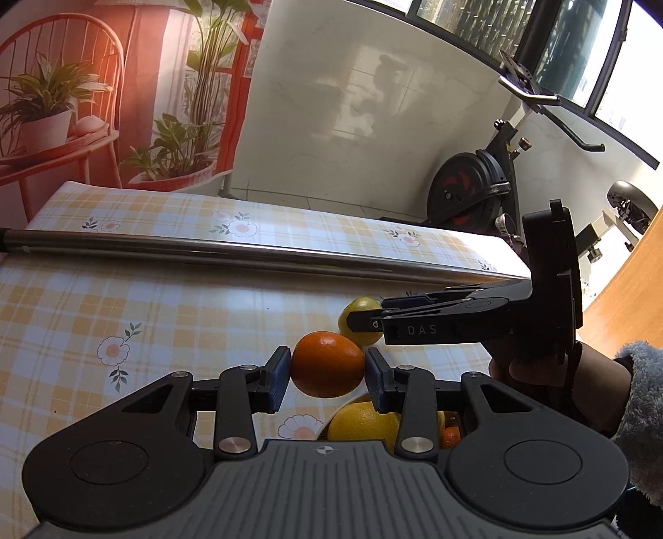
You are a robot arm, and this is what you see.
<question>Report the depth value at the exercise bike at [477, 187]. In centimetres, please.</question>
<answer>116.4 centimetres</answer>
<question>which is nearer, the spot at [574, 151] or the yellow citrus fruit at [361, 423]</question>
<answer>The yellow citrus fruit at [361, 423]</answer>
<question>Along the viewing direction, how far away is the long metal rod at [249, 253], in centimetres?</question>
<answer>32.6 centimetres</answer>
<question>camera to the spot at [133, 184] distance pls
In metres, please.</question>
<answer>0.771 metres</answer>
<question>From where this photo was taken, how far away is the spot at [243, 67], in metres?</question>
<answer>0.832 metres</answer>
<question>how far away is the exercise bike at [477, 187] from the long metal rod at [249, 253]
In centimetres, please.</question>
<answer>116.7 centimetres</answer>
